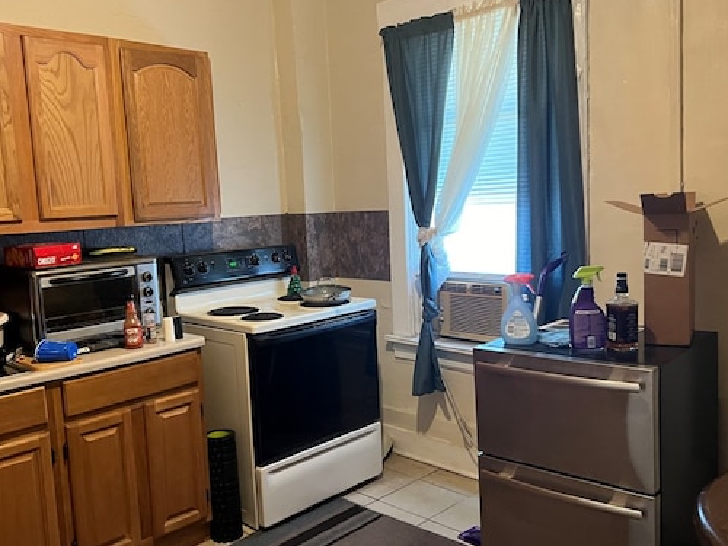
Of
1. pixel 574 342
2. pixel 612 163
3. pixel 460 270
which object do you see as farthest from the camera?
pixel 460 270

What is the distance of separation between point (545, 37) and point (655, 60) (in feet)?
1.48

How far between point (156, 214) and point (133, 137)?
0.33 metres

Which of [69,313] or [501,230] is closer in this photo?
[69,313]

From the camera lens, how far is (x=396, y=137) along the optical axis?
344 cm

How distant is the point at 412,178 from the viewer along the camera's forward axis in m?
3.33

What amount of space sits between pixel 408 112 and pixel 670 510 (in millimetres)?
2038

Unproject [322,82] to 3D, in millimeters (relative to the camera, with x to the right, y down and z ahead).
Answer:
(-228, -1040, 3705)

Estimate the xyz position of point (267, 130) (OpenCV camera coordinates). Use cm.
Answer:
(-52, -76, 360)

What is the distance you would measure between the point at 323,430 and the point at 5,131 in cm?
177

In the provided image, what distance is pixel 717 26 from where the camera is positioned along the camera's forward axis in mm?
2430

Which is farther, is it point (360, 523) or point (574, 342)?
point (360, 523)

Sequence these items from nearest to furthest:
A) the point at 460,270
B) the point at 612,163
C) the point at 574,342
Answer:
the point at 574,342 → the point at 612,163 → the point at 460,270

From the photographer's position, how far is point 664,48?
2.56 metres

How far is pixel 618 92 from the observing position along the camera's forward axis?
2.70 m

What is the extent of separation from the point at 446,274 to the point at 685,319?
1.28 meters

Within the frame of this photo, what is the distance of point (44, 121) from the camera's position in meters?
2.44

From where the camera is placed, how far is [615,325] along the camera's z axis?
88.3 inches

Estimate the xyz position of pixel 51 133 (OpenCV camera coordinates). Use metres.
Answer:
(-1.16, -0.52, 2.47)

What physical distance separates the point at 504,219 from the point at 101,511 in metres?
2.08

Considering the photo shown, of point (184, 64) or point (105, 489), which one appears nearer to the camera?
point (105, 489)

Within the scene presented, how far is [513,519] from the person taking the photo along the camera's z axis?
2.41 metres

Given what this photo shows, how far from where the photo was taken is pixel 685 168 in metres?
2.56
